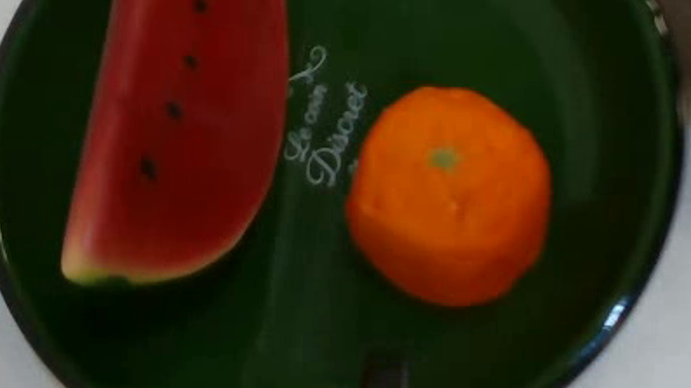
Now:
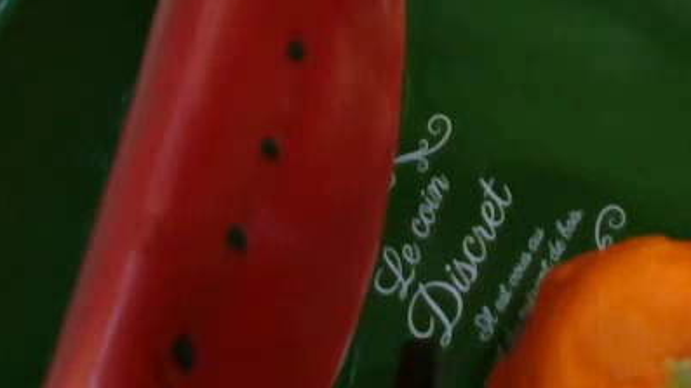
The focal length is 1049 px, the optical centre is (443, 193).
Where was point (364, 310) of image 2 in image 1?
[278, 169]
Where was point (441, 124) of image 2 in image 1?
[318, 52]
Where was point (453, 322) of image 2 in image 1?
[335, 171]
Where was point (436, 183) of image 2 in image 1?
[318, 89]
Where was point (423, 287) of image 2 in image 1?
[315, 153]
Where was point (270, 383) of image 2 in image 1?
[209, 199]
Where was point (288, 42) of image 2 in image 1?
[194, 0]
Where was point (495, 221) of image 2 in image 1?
[357, 107]
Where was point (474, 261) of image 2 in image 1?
[345, 133]
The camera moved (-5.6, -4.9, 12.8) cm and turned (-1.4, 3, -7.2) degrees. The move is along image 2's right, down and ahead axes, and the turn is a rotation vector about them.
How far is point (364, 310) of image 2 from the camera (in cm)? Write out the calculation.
In image 1: (278, 169)
Lens distortion: small
With the camera's turn undone = (278, 169) rotated by (1.4, -3, 7.2) degrees = (227, 119)
Parallax in y = 119 - 310 = -191 px
Pixels from centre = 119 - 193 = -74 px
Depth = (focal length * move down - pixels from centre * move ahead) / parallax = (1049 * (-4.9) - (-74) * 12.8) / (-191) = (-5140.1 - (-947.2)) / (-191) = -4192.9 / (-191) = 22.0 cm
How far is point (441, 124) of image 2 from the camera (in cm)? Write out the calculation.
In image 1: (318, 52)
Lens distortion: small
With the camera's turn undone = (318, 52) rotated by (1.4, -3, 7.2) degrees = (282, 7)
Parallax in x = 282 - 441 = -159 px
Pixels from centre = 282 - 443 = -161 px
Depth = (focal length * move right - pixels from centre * move ahead) / parallax = (1049 * (-5.6) - (-161) * 12.8) / (-159) = (-5874.4 - (-2060.8)) / (-159) = -3813.6 / (-159) = 24.0 cm
